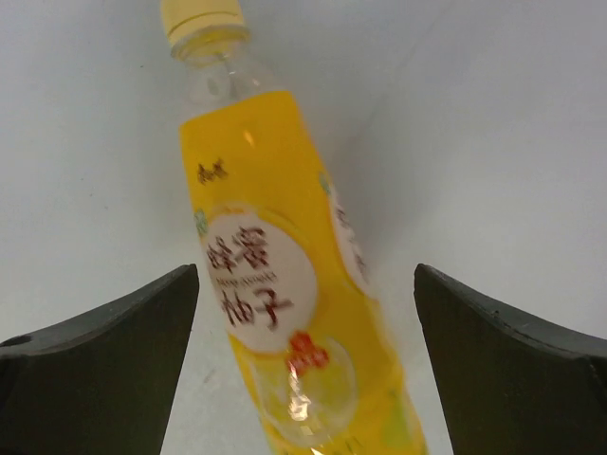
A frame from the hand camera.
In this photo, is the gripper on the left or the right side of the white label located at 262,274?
right
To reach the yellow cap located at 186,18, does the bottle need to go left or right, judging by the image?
left
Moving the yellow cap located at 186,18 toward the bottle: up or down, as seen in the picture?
down
